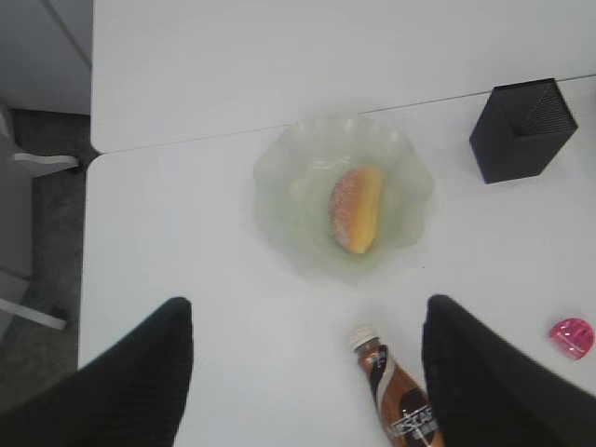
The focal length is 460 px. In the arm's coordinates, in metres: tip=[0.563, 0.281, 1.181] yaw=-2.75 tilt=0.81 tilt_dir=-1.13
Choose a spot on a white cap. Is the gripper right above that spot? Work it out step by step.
White cap: pixel (363, 334)
Spot straight below the gripper: (322, 402)
Error right in the picture ~ 0.046 m
Error up in the picture ~ 0.065 m
Picture right, in the arm's axes = (cos(yaw), sin(yaw)) = (cos(-2.75), sin(-2.75)) = (-0.924, -0.382)
Picture up, in the arm's axes = (-sin(yaw), cos(yaw)) = (0.382, -0.924)
Move = error right * picture right + error up * picture up = 0.046 * (-0.924, -0.382) + 0.065 * (0.382, -0.924) = (-0.018, -0.078) m
Goal = tip + move = (0.563, 0.281) + (-0.018, -0.078) = (0.545, 0.203) m
Distance to move = sqrt((-0.018)**2 + (-0.078)**2) = 0.080 m
Lined up (within 0.02 m)? 0.080 >= 0.02, so no
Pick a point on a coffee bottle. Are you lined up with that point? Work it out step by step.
Coffee bottle: pixel (404, 410)
Spot straight below the gripper: (322, 402)
Error right in the picture ~ 0.080 m
Error up in the picture ~ -0.009 m
Picture right, in the arm's axes = (cos(yaw), sin(yaw)) = (cos(-2.75), sin(-2.75)) = (-0.924, -0.382)
Picture up, in the arm's axes = (-sin(yaw), cos(yaw)) = (0.382, -0.924)
Move = error right * picture right + error up * picture up = 0.080 * (-0.924, -0.382) + (-0.009) * (0.382, -0.924) = (-0.077, -0.022) m
Goal = tip + move = (0.563, 0.281) + (-0.077, -0.022) = (0.486, 0.259) m
Distance to move = sqrt((-0.077)**2 + (-0.022)**2) = 0.080 m
Lined up (within 0.02 m)? 0.080 >= 0.02, so no
